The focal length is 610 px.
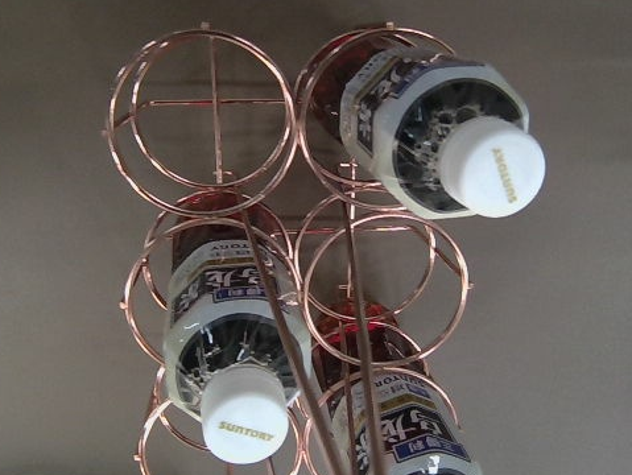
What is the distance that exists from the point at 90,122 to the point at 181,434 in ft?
0.780

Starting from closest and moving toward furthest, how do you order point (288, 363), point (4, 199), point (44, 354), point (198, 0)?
point (288, 363), point (198, 0), point (4, 199), point (44, 354)

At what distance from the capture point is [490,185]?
206mm

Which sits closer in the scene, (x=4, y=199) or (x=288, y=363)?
(x=288, y=363)

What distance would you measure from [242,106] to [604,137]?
24.9 cm

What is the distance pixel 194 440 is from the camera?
1.544 feet

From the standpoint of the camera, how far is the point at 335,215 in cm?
43.0

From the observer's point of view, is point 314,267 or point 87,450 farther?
point 87,450

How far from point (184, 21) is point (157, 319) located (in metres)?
0.208

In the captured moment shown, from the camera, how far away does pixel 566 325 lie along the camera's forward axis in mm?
454

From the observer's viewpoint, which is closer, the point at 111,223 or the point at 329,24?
the point at 329,24

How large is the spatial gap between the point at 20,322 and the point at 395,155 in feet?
1.086

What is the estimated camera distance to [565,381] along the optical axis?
466 millimetres

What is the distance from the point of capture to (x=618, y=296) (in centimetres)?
44.9

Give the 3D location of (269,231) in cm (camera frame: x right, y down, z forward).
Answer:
(-3.0, -0.4, 40.0)

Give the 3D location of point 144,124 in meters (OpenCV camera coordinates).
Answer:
(-0.115, -0.076, 0.410)

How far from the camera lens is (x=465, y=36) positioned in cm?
40.0

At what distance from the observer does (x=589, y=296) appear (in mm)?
449

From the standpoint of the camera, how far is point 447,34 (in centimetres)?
39.9

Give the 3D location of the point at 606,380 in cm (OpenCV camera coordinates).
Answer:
(22.0, 10.8, 46.7)

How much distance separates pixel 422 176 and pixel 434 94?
32 millimetres

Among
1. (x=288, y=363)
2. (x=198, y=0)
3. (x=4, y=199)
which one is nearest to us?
(x=288, y=363)

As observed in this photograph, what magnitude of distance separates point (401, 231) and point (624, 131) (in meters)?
0.167
